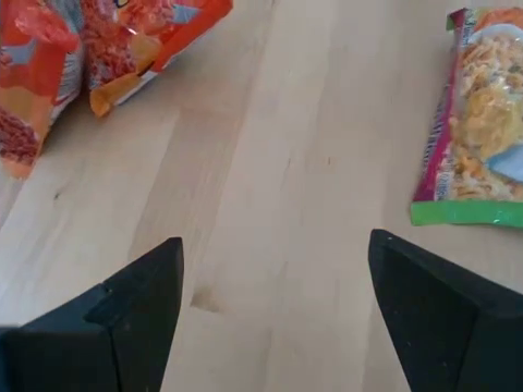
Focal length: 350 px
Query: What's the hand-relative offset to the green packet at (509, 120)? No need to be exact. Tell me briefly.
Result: Travel 12 cm to the right, 3 cm up and 8 cm forward.
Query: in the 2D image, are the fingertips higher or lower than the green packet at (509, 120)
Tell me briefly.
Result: In the 2D image, the fingertips appear lower than the green packet at (509, 120).
